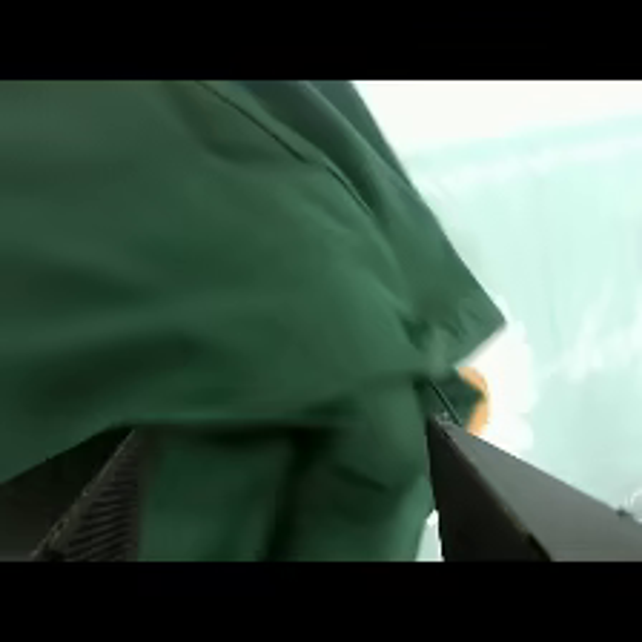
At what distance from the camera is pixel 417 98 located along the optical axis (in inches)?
13.37

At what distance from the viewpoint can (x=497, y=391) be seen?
15.51 inches

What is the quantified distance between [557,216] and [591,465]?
168 millimetres

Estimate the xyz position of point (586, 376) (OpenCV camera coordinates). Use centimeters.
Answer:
(18.4, 2.9, 44.1)

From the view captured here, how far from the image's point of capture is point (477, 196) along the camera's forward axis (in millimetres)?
370

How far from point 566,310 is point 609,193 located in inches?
3.25

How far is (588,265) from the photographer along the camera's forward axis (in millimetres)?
432

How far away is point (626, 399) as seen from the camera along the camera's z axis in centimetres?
46.8

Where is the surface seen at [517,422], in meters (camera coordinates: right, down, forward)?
(0.129, 0.054, 0.407)

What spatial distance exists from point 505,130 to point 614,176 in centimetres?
10.6

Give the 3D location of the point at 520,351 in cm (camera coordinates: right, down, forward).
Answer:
(12.9, 1.1, 40.3)

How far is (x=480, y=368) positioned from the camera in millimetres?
383

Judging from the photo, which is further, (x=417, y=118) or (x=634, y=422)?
(x=634, y=422)

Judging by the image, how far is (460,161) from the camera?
1.183 feet

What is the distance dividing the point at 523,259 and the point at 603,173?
0.297 feet

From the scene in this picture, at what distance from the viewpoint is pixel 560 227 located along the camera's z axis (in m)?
0.413

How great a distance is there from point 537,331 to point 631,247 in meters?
0.106

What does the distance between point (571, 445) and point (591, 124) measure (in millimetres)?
200

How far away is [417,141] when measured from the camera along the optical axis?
343 millimetres
